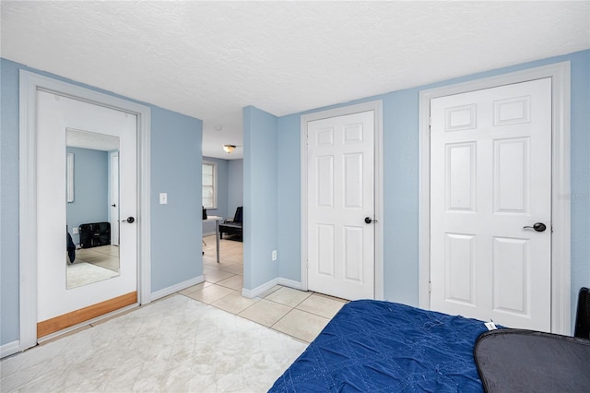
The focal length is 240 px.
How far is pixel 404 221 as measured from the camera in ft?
8.30

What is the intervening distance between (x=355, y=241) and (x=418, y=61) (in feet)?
6.10

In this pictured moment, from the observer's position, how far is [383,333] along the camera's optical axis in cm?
125

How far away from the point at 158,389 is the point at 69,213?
5.92 feet

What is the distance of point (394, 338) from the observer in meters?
1.21

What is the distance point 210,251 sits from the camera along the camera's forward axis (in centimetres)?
532

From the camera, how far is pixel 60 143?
2.22 metres

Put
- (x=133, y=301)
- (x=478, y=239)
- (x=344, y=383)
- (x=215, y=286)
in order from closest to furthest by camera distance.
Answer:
(x=344, y=383), (x=478, y=239), (x=133, y=301), (x=215, y=286)

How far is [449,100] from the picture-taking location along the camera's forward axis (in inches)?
90.8

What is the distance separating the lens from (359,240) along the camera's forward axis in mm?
2811

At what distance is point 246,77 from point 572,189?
111 inches

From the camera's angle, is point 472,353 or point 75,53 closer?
point 472,353

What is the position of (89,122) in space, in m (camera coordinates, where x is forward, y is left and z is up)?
(2.42, 2.05, 0.74)

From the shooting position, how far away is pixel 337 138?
2.93 meters

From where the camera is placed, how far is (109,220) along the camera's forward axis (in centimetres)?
260

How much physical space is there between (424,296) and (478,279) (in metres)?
0.50

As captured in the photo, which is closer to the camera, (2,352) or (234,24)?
(234,24)

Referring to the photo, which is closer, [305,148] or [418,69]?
[418,69]

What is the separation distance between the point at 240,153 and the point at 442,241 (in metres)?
5.56

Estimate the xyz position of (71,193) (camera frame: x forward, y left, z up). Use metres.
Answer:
(2.31, 2.12, 0.03)

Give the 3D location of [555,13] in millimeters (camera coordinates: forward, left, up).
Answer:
(1461, -1567, 1101)

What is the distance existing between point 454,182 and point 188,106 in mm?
3049

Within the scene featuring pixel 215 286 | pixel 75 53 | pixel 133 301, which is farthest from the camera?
pixel 215 286
